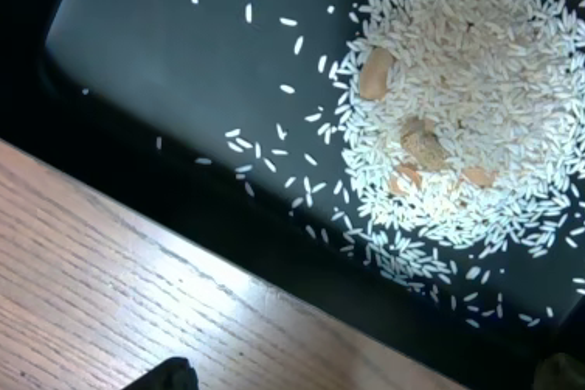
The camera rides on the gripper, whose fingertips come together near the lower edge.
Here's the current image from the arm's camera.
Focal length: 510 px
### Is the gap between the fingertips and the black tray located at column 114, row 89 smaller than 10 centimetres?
no

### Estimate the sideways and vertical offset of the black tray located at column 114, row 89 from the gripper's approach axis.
9.8 centimetres left, 2.6 centimetres up

